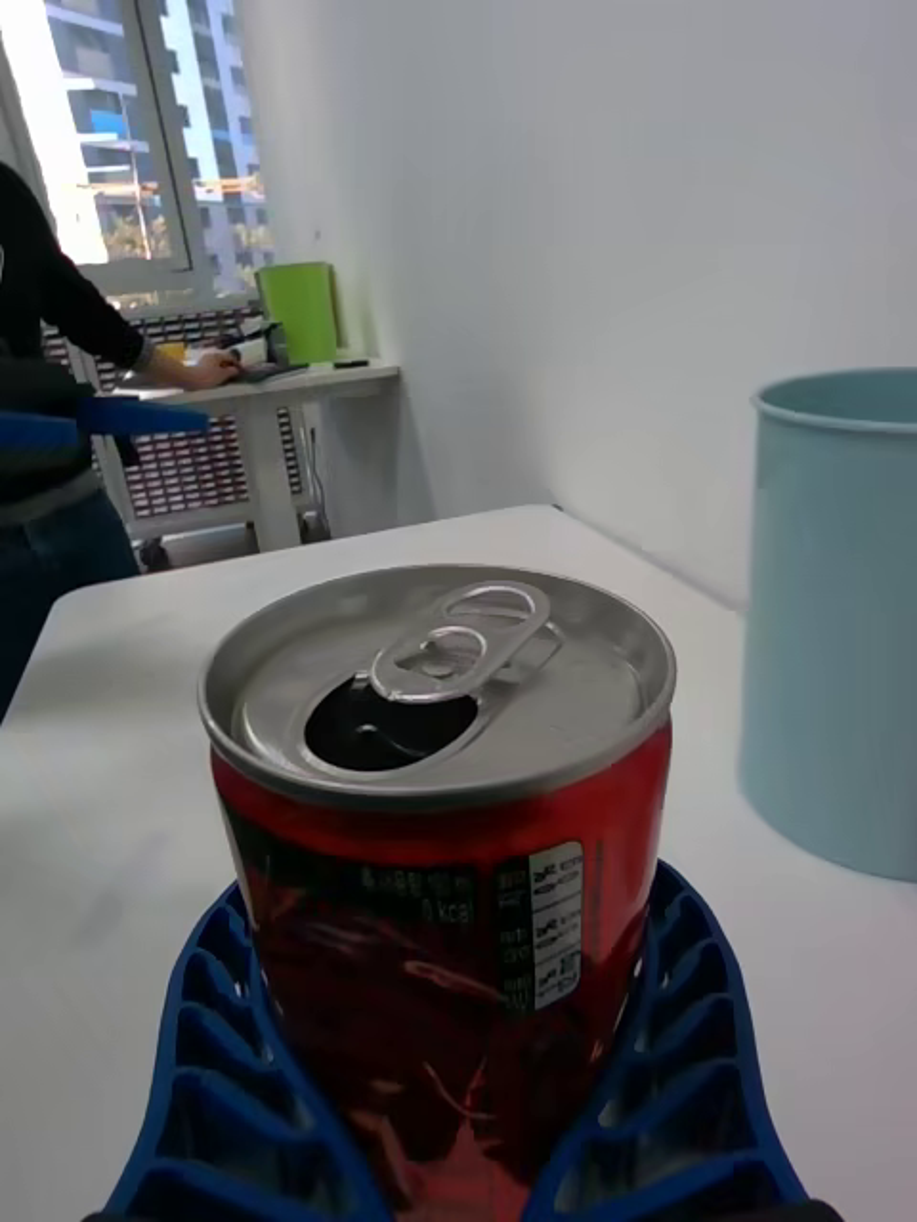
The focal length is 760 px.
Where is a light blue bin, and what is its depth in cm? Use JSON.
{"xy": [833, 613], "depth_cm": 33.4}
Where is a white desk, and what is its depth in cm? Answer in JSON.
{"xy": [134, 766], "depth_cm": 51.3}
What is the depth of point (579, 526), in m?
0.894
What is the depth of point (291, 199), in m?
2.380
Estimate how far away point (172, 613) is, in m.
0.756
